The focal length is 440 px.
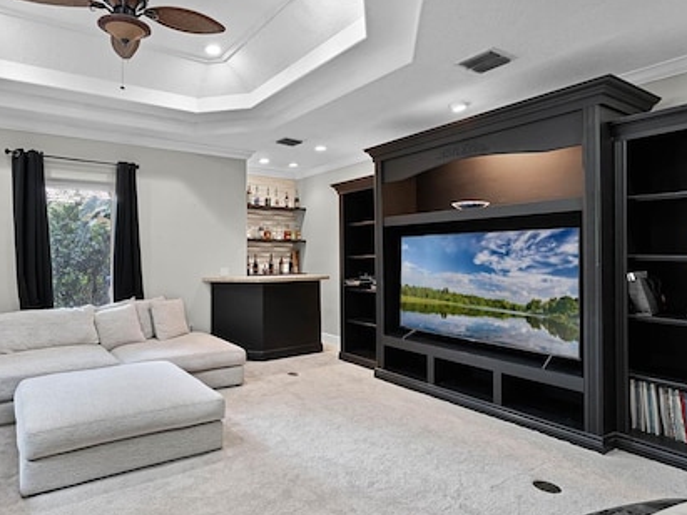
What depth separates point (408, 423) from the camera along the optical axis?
10.7 feet

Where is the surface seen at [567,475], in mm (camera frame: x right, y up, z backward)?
(1183, -1188, -2642)

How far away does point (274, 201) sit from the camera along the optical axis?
6442 millimetres

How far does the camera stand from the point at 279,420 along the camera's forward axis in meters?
3.18

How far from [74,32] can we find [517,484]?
422 cm

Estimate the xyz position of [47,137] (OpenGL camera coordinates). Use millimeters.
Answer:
(-2963, 1198, -3955)

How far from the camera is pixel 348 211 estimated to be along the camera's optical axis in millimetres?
5311

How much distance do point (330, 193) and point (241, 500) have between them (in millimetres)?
4563

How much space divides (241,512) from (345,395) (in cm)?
188

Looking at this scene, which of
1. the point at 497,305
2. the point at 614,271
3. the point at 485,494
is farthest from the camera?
the point at 497,305

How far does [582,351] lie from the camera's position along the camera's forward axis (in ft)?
10.5

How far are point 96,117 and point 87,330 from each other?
6.62 feet

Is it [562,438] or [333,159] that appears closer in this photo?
[562,438]

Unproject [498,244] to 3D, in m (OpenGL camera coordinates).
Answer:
(1.17, 0.10, -3.68)

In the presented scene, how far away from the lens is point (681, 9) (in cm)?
260

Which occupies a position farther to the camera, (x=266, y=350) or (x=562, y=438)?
(x=266, y=350)

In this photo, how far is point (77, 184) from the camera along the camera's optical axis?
4198mm

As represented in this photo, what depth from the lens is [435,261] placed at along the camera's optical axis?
4.14 meters

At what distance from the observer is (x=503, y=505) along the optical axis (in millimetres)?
2275

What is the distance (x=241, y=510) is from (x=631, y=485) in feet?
6.67

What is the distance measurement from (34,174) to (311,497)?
375 centimetres

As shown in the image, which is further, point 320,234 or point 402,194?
point 320,234

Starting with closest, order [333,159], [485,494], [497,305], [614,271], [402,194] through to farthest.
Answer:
[485,494], [614,271], [497,305], [402,194], [333,159]
